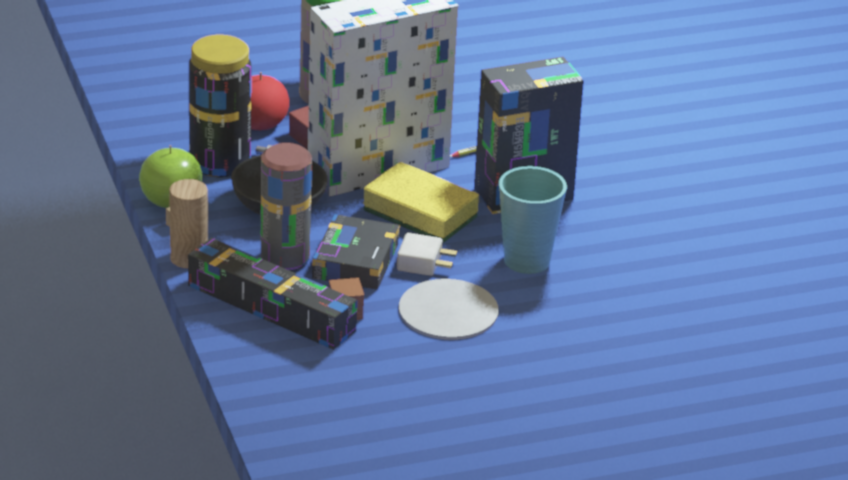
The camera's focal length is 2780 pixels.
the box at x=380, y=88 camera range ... 10.0 ft
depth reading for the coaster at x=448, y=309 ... 9.6 ft
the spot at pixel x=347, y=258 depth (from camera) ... 9.7 ft
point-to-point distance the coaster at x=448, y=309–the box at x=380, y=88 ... 0.9 ft
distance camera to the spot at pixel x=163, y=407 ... 12.9 ft
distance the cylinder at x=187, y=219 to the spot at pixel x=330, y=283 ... 0.6 ft
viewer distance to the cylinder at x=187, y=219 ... 9.6 ft
